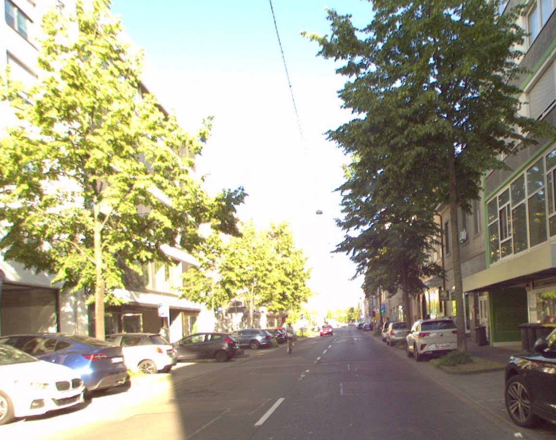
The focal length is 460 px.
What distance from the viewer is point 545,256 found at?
1139cm

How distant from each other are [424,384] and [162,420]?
5918mm

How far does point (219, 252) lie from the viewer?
2725 cm

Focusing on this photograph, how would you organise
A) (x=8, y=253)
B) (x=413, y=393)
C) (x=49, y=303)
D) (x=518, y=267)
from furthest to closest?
1. (x=49, y=303)
2. (x=8, y=253)
3. (x=518, y=267)
4. (x=413, y=393)

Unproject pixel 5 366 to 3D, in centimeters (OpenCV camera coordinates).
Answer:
(-498, 270, 907)

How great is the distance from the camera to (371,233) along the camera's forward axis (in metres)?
27.1

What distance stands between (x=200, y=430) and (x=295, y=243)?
133 feet

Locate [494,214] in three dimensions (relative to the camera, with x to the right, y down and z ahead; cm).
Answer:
(1007, -37, 2077)

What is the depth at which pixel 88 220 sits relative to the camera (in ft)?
51.5

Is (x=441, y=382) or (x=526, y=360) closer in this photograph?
(x=526, y=360)

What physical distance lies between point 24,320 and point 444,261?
78.9 ft

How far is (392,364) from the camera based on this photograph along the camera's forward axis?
1505cm

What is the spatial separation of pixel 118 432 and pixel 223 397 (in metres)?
3.12

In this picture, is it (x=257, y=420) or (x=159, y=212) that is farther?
(x=159, y=212)

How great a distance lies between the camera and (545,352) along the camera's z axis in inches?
195

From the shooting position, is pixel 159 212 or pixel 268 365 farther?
pixel 268 365

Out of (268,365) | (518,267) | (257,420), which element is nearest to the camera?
(257,420)

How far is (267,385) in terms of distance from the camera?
11196mm

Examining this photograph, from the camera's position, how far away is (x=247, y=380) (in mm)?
12641

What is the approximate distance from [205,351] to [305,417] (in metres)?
16.0

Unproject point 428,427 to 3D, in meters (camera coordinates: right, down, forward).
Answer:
(2.11, 2.84, 5.92)

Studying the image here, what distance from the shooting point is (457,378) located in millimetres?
10272

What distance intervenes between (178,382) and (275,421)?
24.8 feet
